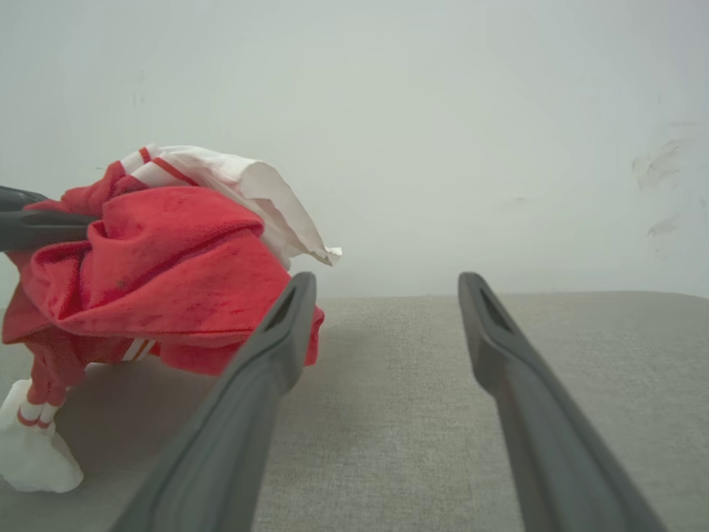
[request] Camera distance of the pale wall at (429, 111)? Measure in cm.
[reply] 47.2cm
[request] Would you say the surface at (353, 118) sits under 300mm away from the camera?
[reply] no
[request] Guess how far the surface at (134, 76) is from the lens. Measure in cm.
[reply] 51.8cm
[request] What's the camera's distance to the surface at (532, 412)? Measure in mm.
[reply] 64mm
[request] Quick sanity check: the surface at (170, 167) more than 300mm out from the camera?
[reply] no
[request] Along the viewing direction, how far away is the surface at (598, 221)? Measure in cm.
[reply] 48.9cm
